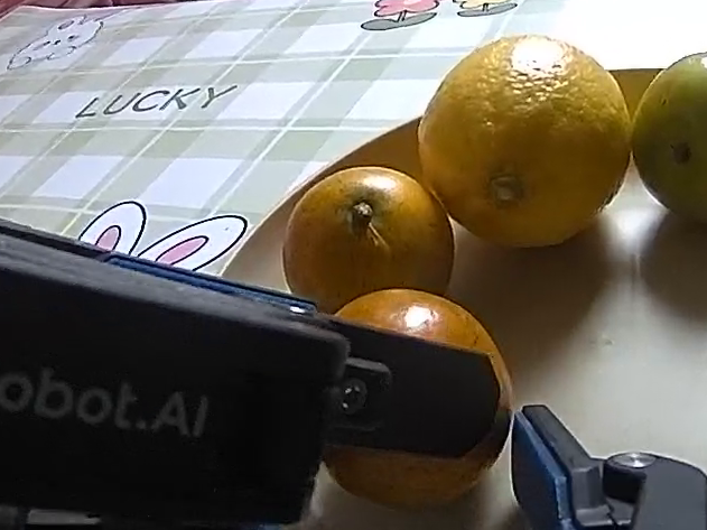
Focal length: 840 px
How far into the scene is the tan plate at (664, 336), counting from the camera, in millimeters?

191 mm

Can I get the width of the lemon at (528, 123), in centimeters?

5 cm

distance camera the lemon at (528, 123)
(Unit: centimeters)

20 cm

